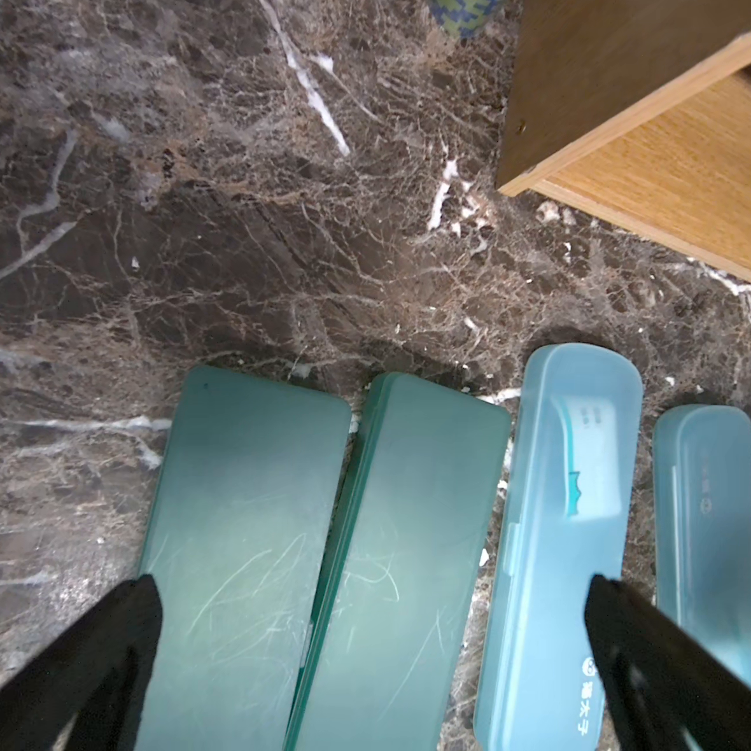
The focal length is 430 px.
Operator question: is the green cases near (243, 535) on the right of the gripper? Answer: No
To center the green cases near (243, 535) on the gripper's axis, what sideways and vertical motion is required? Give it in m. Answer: You'd move 0.05 meters left and 0.05 meters down.
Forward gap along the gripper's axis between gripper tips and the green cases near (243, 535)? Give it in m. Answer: Around 0.06 meters forward.
